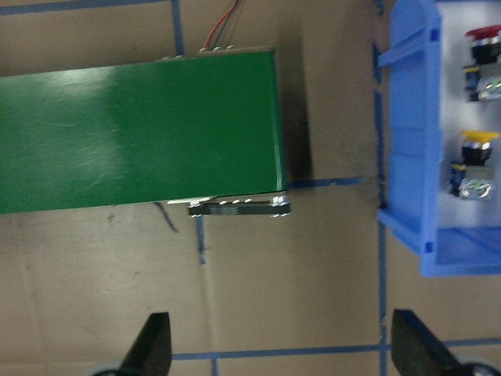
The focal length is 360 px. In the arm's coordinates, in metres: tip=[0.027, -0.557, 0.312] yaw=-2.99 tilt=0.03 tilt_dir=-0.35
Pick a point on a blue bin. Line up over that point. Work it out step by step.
Blue bin: pixel (452, 233)
Where the gripper would land: (268, 217)
Error right in the image: about 0.222 m
Error up in the image: about -0.029 m
Image right, in the arm's axes = (cos(yaw), sin(yaw)) = (cos(-2.99), sin(-2.99)) = (-0.989, -0.151)
Image up, in the arm's axes = (-sin(yaw), cos(yaw)) = (0.151, -0.989)
Move = error right * image right + error up * image up = 0.222 * (-0.989, -0.151) + (-0.029) * (0.151, -0.989) = (-0.224, -0.005) m
Goal = tip + move = (0.027, -0.557) + (-0.224, -0.005) = (-0.197, -0.562) m
Length of the move = sqrt((-0.224)^2 + (-0.005)^2) = 0.224 m
Already lined up (within 0.02 m)? 0.224 >= 0.02, so no
